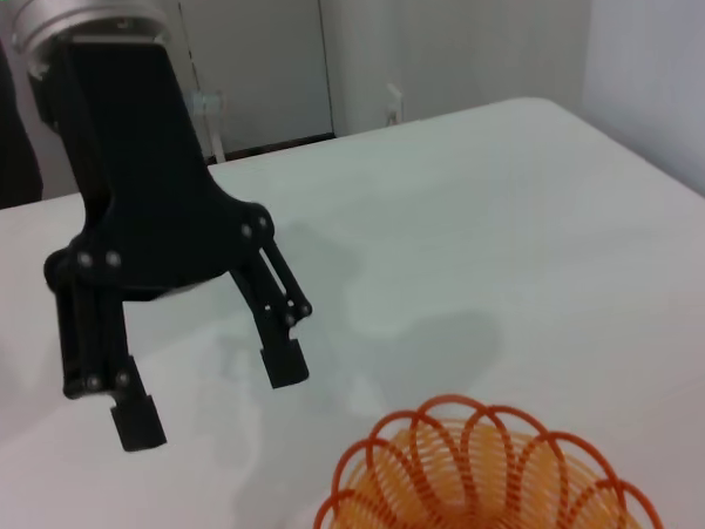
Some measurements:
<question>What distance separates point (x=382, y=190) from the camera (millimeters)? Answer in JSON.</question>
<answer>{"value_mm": 635}</answer>
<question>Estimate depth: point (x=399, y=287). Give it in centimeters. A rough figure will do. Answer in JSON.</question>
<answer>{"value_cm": 52}</answer>
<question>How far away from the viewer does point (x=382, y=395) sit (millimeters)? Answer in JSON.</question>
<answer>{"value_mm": 433}</answer>
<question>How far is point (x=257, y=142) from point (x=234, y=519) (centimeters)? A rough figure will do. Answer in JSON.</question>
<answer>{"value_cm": 172}</answer>
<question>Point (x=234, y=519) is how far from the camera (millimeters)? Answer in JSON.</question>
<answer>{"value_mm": 370}</answer>
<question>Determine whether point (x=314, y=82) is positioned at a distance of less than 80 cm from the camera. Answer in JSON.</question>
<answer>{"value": false}</answer>
